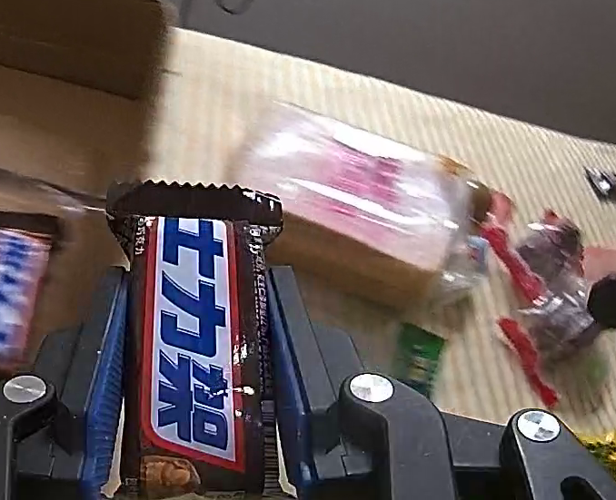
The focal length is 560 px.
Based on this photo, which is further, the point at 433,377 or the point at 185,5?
the point at 185,5

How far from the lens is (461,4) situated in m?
0.67

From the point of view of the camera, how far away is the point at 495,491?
0.08 metres

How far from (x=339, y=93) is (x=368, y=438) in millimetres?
305

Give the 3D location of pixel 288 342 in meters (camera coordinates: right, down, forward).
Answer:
(-0.003, 0.017, 0.101)

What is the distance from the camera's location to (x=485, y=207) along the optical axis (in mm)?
326

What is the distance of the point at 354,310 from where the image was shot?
0.26 meters

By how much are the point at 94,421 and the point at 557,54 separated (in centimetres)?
85.2

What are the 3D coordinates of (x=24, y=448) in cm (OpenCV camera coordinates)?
(-4.0, 3.2, 7.2)

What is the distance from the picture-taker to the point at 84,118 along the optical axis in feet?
0.83

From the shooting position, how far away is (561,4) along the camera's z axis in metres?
0.69

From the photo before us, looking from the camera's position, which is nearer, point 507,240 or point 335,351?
point 335,351

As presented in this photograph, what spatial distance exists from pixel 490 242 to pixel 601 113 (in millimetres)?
725

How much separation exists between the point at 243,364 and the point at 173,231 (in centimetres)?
3.4

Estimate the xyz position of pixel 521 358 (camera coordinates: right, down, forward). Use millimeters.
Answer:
(114, 61, 278)

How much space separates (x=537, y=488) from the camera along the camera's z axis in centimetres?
6.9

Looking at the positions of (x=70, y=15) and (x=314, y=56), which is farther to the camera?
(x=314, y=56)

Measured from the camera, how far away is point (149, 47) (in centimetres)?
25.3

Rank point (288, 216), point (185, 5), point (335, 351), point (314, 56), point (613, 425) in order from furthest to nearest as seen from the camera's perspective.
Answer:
point (314, 56) → point (185, 5) → point (613, 425) → point (288, 216) → point (335, 351)

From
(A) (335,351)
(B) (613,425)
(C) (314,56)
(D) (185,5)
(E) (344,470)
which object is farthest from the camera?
(C) (314,56)

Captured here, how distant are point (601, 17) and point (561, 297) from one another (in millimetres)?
637

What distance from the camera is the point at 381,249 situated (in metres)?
0.24
